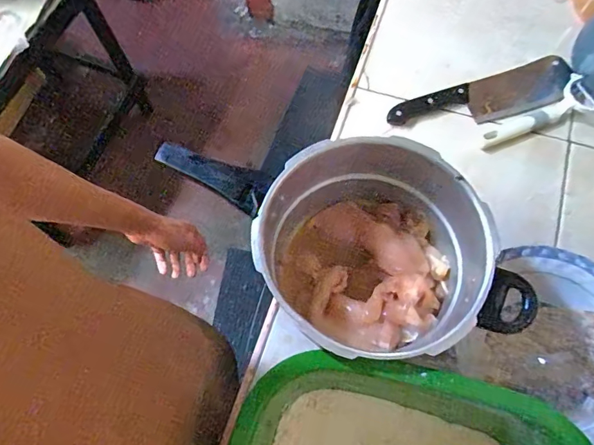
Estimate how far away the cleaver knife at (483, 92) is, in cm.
59.1
